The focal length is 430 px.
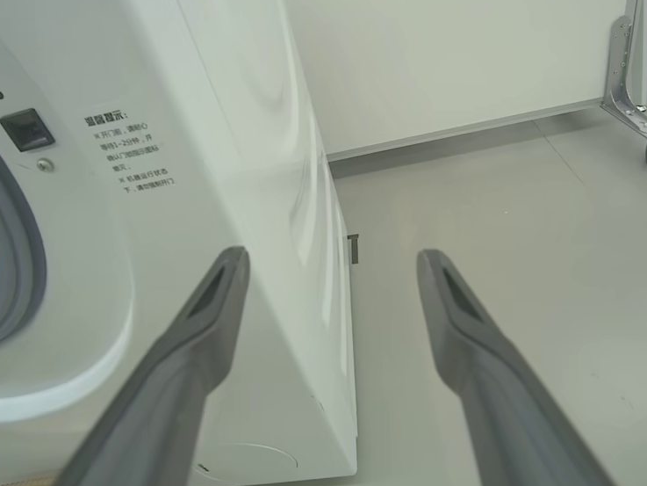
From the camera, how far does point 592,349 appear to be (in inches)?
21.01

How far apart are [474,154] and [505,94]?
13.5cm

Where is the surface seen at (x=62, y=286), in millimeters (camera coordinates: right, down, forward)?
(-178, 30, 291)

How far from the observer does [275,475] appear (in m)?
0.455

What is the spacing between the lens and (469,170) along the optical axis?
85.4 centimetres

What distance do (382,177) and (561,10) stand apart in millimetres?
424

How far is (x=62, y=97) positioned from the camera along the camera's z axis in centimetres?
18.6

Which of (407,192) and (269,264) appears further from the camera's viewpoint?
(407,192)

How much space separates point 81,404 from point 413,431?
1.143 ft

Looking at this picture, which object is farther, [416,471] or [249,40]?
[416,471]

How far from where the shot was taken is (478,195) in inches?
31.13

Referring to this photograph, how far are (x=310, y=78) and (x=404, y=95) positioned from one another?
6.82 inches

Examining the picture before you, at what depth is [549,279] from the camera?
622 mm

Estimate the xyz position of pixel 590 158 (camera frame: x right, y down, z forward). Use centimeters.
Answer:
(48.5, -15.4, 79.0)

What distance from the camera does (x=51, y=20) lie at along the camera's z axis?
0.167 meters

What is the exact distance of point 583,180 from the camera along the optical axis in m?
0.753

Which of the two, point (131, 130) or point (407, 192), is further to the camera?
point (407, 192)

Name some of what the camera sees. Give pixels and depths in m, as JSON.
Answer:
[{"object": "white partition", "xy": [456, 20], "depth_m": 0.704}, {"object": "washing machine", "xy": [97, 284], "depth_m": 0.286}]
